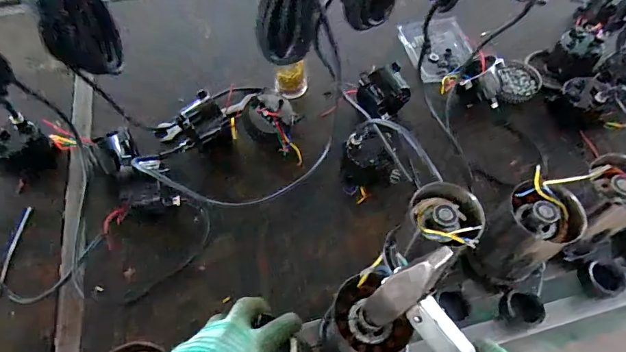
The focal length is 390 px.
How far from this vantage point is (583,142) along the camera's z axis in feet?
2.474

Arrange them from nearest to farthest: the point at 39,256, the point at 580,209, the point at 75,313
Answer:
the point at 580,209 → the point at 75,313 → the point at 39,256

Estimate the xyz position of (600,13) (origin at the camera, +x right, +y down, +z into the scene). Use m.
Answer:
(0.670, -0.379, 0.913)

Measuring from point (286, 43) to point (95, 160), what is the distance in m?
0.422

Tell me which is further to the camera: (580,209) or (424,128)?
(424,128)

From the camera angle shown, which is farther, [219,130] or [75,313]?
[219,130]

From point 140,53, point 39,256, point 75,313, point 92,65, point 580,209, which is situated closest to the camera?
point 92,65

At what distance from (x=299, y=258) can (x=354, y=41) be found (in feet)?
1.581

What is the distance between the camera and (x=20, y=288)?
640mm

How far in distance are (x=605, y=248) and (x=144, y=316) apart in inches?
28.09

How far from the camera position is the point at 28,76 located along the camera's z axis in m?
0.717

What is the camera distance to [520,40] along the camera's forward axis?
0.997 m

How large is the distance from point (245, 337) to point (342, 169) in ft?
1.260

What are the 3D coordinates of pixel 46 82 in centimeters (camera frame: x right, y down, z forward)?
(-51.3, -18.0, 75.4)

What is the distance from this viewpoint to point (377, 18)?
462mm

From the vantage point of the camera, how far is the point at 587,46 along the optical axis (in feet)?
2.591

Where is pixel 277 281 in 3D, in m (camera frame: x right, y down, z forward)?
(-0.057, 0.169, 0.631)

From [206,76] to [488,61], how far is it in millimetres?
563

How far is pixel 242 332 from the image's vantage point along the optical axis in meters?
0.385

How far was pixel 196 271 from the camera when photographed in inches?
24.53

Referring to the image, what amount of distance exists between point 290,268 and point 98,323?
297mm

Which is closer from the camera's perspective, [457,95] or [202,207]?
[202,207]

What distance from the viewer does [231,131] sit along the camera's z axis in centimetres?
71.1
